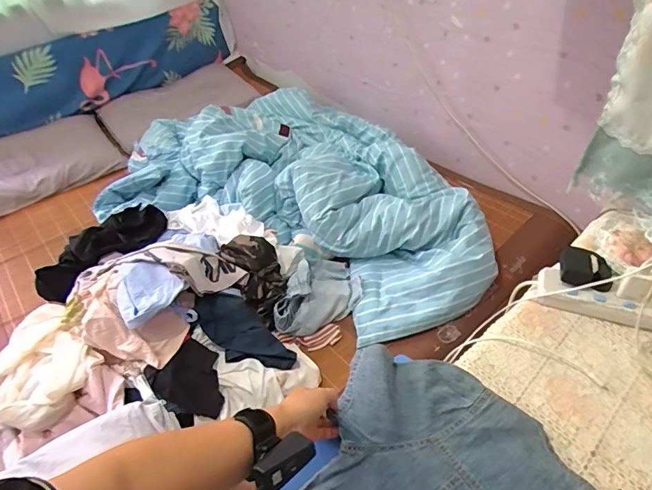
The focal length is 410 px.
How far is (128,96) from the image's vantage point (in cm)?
199.4

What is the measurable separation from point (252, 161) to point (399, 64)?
671mm

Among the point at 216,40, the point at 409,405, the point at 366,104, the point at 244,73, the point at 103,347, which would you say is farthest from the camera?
the point at 244,73

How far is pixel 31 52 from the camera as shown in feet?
5.424

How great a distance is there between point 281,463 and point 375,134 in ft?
4.260

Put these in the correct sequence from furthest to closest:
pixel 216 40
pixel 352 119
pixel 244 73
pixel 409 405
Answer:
pixel 244 73 → pixel 216 40 → pixel 352 119 → pixel 409 405

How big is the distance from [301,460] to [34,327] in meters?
1.012

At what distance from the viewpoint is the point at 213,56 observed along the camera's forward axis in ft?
7.176

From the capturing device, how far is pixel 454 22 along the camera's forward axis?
49.49 inches

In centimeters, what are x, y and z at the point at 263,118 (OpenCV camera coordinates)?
(-25.1, -50.8, 165.7)

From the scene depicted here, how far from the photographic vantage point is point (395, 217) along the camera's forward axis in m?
1.136

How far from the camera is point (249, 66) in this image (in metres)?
2.326

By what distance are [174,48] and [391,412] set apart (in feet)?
6.675

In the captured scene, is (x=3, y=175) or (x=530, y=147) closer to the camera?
(x=530, y=147)

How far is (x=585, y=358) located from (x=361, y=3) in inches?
55.34

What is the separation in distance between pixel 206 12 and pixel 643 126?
6.642ft

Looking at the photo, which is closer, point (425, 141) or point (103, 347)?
point (103, 347)

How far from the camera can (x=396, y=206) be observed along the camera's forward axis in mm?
1163

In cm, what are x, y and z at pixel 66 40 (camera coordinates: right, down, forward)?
(-108.7, -85.8, 173.7)

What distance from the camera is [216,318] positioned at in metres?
1.054

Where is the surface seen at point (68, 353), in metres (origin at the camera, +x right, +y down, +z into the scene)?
(-0.629, 0.264, 1.013)

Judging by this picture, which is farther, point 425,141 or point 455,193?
point 425,141

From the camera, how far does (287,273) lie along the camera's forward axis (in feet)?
3.893
